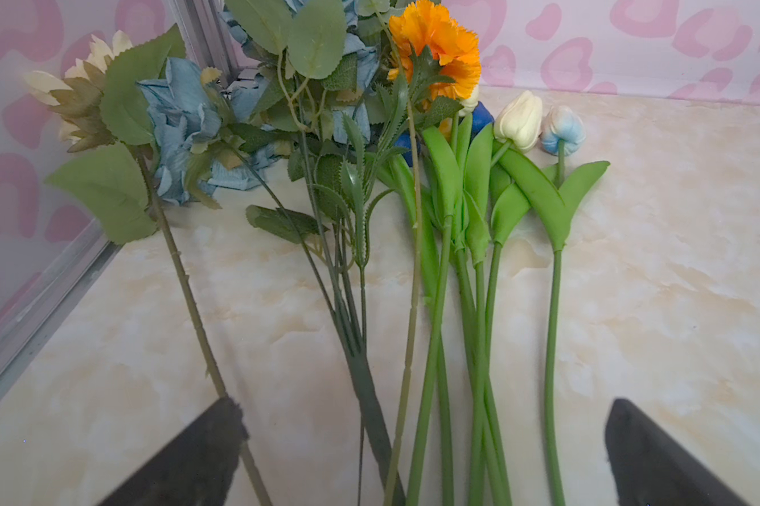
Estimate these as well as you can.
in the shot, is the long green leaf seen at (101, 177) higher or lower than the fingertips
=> The long green leaf seen at (101, 177) is higher in the shot.
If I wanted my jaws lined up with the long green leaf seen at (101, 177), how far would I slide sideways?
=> The left/right gap between the gripper fingers and the long green leaf seen at (101, 177) measures 214 mm left.
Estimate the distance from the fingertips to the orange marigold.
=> From the fingertips, the distance to the orange marigold comes to 234 mm.
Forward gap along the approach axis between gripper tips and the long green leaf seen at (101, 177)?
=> In the pointing direction, the distance still to close between the jaws and the long green leaf seen at (101, 177) is 183 mm.
